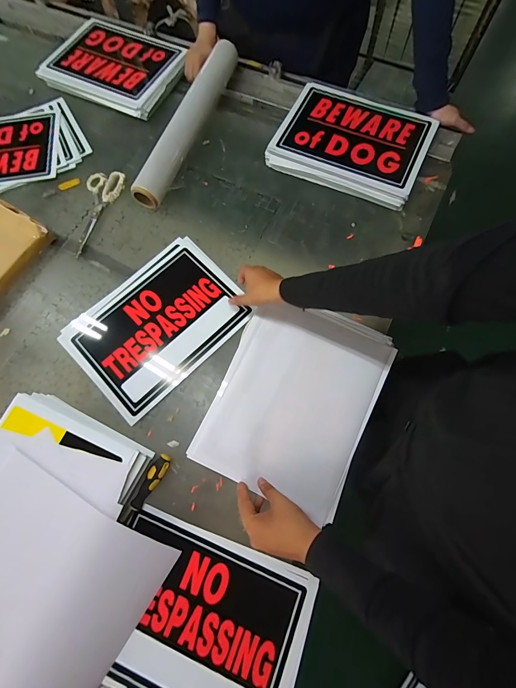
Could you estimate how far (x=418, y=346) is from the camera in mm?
627

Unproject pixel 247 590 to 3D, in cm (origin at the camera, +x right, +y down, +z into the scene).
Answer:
(-1.7, 41.3, 53.2)

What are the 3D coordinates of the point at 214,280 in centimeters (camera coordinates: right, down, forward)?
(-9.8, -14.4, 71.9)

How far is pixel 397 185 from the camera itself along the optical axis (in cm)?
74.5

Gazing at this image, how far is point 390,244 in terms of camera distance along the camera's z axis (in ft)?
2.47

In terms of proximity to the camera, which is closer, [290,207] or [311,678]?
[290,207]

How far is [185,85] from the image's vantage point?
949 millimetres

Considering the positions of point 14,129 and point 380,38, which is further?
point 380,38

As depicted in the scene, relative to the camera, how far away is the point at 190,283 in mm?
720

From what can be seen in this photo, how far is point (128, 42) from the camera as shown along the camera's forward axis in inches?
37.67

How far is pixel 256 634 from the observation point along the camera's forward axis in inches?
20.29

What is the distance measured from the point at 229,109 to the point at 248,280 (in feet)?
2.08

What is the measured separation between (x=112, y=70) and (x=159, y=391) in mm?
980

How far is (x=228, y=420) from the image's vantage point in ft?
1.78

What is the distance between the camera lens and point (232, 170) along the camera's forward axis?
827 mm

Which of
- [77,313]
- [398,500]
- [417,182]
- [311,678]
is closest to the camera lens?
[398,500]

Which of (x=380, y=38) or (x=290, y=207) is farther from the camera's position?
(x=380, y=38)

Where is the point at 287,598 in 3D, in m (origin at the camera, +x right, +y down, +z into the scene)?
(0.049, 0.422, 0.524)

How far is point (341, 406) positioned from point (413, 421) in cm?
11.5

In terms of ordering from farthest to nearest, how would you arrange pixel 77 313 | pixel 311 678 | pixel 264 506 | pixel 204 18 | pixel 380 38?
1. pixel 380 38
2. pixel 311 678
3. pixel 204 18
4. pixel 77 313
5. pixel 264 506

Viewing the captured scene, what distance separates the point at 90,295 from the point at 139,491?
0.44 meters

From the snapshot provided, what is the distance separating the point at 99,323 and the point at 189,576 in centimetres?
52.1

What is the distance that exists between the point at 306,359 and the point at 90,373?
44.7cm
